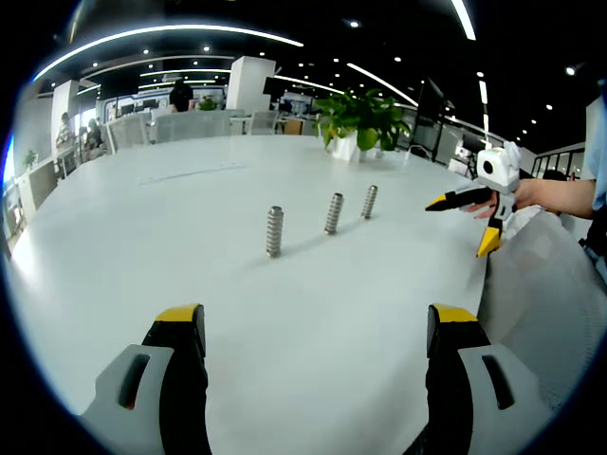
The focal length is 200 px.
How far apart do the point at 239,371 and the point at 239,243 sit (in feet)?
0.51

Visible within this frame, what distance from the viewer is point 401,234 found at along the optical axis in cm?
30.9

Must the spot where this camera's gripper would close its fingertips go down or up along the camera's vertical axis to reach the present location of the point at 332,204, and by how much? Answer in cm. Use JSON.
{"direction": "up", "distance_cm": 8.1}

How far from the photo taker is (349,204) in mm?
382

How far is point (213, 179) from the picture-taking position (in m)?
0.40

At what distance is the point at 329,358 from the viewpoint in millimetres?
128

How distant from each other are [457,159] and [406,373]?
5.68 m

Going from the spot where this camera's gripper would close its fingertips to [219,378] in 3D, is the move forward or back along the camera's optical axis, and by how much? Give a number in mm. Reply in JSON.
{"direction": "back", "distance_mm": 18}

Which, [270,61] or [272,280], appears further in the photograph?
[270,61]

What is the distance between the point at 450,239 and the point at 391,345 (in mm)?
278

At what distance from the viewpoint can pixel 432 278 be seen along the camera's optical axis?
22.1 cm

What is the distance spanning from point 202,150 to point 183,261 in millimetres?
621

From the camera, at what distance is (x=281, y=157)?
0.63 metres

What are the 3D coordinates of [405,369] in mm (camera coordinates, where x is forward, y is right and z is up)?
(118, 77, -122)

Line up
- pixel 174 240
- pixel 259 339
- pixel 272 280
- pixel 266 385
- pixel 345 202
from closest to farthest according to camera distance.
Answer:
1. pixel 266 385
2. pixel 259 339
3. pixel 272 280
4. pixel 174 240
5. pixel 345 202

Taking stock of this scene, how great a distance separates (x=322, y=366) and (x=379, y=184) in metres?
0.50

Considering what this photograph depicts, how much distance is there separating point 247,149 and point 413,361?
2.538ft

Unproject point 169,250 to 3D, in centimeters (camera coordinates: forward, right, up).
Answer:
(19.6, -17.2, -3.5)

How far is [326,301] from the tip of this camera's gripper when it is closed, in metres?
0.07

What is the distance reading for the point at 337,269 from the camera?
0.22 m

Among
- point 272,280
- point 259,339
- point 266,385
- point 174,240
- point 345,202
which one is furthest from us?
point 345,202

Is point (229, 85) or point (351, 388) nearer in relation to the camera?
point (351, 388)

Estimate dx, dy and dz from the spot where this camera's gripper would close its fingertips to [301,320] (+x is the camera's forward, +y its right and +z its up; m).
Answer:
(0.041, -0.013, -0.027)

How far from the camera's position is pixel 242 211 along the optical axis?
29.9cm

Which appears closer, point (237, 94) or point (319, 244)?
point (319, 244)

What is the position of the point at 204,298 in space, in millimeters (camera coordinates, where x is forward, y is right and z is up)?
(156, -99, -71)

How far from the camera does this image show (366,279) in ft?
0.69
